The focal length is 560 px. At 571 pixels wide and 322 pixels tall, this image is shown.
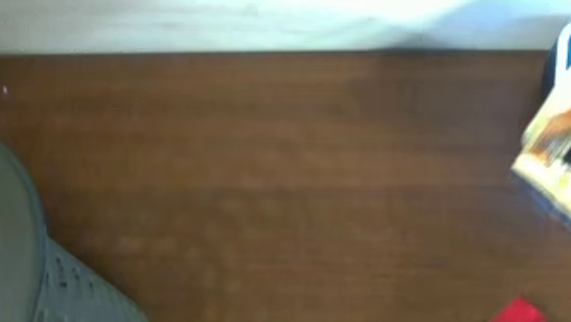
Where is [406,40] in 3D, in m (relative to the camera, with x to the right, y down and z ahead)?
(0.128, -0.126, 0.582)

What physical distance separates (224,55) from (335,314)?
0.990 feet

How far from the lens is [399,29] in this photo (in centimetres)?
56.8

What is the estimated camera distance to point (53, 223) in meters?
0.574

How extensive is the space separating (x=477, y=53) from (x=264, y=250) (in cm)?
30.5

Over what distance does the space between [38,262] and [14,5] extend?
422mm

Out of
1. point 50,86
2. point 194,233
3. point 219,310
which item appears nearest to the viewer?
point 219,310

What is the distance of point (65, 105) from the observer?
24.68 inches

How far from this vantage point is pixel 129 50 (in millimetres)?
643

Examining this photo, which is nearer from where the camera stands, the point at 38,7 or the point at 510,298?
the point at 510,298

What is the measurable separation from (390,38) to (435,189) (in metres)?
0.167

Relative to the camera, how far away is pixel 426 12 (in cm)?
53.9

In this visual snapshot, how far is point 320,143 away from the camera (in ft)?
1.858

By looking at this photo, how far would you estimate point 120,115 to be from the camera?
2.010 ft

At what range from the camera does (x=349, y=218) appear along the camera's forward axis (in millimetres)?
530

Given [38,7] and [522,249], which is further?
[38,7]

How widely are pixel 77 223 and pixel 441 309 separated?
0.359 metres

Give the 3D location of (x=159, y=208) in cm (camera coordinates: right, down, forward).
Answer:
(-12.0, 4.7, 56.4)

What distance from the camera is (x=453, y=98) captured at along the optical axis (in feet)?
1.849

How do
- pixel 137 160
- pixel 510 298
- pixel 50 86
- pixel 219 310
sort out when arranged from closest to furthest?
pixel 510 298 < pixel 219 310 < pixel 137 160 < pixel 50 86

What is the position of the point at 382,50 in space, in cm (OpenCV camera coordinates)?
(10.5, -11.8, 59.8)

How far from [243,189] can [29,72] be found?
27.6cm
